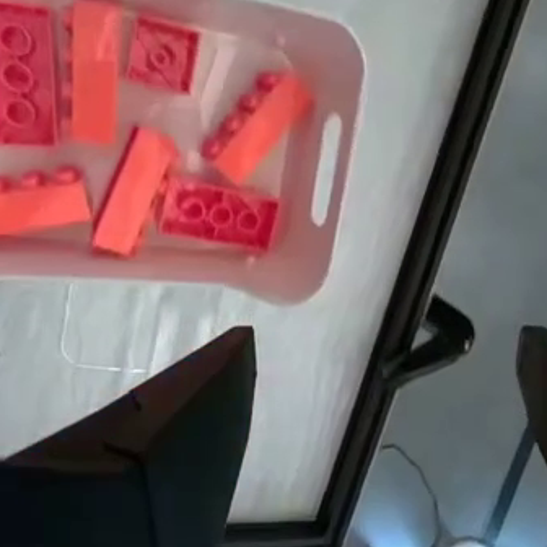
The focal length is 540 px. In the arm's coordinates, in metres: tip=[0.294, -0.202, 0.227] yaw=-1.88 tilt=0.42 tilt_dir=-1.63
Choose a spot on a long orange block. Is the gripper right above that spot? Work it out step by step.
Long orange block: at (93, 13)
Spot straight below the gripper: (196, 208)
Error right in the picture ~ -0.044 m
Error up in the picture ~ 0.093 m
Picture right, in the arm's axes = (cos(yaw), sin(yaw)) = (cos(-1.88), sin(-1.88)) = (-0.304, -0.953)
Picture up, in the arm's axes = (-sin(yaw), cos(yaw)) = (0.953, -0.304)
Move = error right * picture right + error up * picture up = -0.044 * (-0.304, -0.953) + 0.093 * (0.953, -0.304) = (0.102, 0.014) m
Goal = tip + move = (0.294, -0.202) + (0.102, 0.014) = (0.396, -0.188) m
Distance to move = sqrt(0.102**2 + 0.014**2) = 0.103 m
Lined up (within 0.02 m)? 0.103 >= 0.02, so no
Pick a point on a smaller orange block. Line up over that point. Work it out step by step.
Smaller orange block: at (274, 106)
Spot straight below the gripper: (196, 208)
Error right in the picture ~ 0.043 m
Error up in the picture ~ 0.055 m
Picture right, in the arm's axes = (cos(yaw), sin(yaw)) = (cos(-1.88), sin(-1.88)) = (-0.304, -0.953)
Picture up, in the arm's axes = (-sin(yaw), cos(yaw)) = (0.953, -0.304)
Move = error right * picture right + error up * picture up = 0.043 * (-0.304, -0.953) + 0.055 * (0.953, -0.304) = (0.039, -0.058) m
Goal = tip + move = (0.294, -0.202) + (0.039, -0.058) = (0.333, -0.260) m
Distance to move = sqrt(0.039**2 + (-0.058)**2) = 0.070 m
Lined up before the move (within 0.02 m)? 0.070 >= 0.02, so no
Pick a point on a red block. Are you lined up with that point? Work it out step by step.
Red block: at (13, 38)
Spot straight below the gripper: (196, 208)
Error right in the picture ~ -0.078 m
Error up in the picture ~ 0.083 m
Picture right, in the arm's axes = (cos(yaw), sin(yaw)) = (cos(-1.88), sin(-1.88)) = (-0.304, -0.953)
Picture up, in the arm's axes = (-sin(yaw), cos(yaw)) = (0.953, -0.304)
Move = error right * picture right + error up * picture up = -0.078 * (-0.304, -0.953) + 0.083 * (0.953, -0.304) = (0.103, 0.049) m
Goal = tip + move = (0.294, -0.202) + (0.103, 0.049) = (0.397, -0.153) m
Distance to move = sqrt(0.103**2 + 0.049**2) = 0.114 m
Lined up (within 0.02 m)? 0.114 >= 0.02, so no
